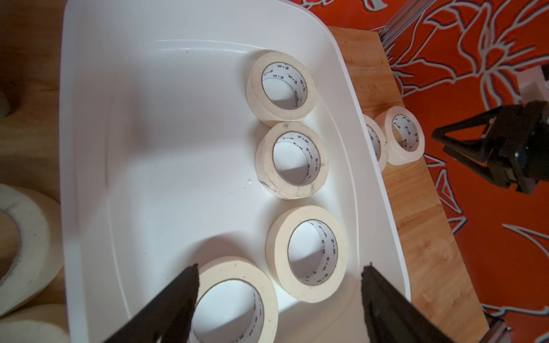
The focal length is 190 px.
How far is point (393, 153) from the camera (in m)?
0.39
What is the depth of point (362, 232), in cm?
30.4
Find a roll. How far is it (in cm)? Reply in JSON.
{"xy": [275, 65], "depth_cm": 32.3}
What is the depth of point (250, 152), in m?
0.30
